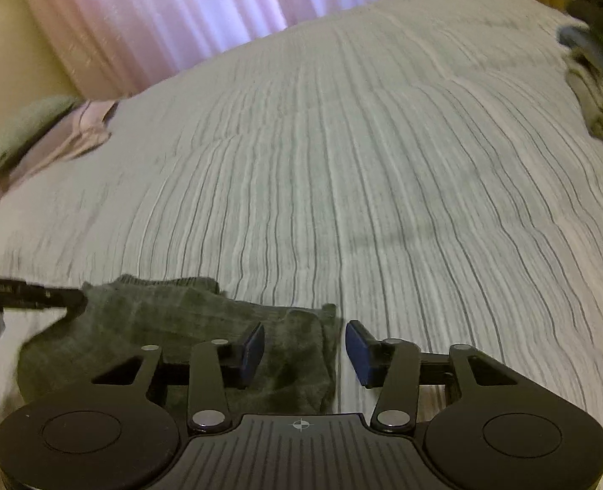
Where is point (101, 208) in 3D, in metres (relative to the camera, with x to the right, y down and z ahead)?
(-0.322, -0.060, 0.424)

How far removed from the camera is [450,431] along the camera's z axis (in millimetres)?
48

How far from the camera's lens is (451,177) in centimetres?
21.5

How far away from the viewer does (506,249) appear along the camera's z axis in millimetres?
163

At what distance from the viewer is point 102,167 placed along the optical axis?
1.844 ft

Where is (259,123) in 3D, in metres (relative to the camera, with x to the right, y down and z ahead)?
(-0.053, -0.157, 0.379)

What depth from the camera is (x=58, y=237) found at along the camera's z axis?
42.6 cm

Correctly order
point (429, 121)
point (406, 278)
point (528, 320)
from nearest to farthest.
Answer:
1. point (528, 320)
2. point (406, 278)
3. point (429, 121)

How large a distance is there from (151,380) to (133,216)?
348 millimetres

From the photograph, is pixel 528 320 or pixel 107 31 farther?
pixel 107 31

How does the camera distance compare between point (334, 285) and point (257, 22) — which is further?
point (257, 22)

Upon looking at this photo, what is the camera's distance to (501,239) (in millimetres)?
168

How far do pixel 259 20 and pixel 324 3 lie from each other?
0.294 meters

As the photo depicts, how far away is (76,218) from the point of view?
44.7 centimetres

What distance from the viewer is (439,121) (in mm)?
262

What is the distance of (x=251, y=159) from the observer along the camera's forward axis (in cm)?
32.7

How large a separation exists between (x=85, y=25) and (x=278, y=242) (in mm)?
1686

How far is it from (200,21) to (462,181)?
142.2 centimetres

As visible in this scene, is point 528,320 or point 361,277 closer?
point 528,320

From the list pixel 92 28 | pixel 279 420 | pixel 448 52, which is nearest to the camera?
pixel 279 420

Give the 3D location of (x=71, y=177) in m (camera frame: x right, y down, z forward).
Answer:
(-0.566, -0.168, 0.598)

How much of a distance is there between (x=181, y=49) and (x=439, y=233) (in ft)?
4.913

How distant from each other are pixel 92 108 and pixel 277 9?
863 millimetres
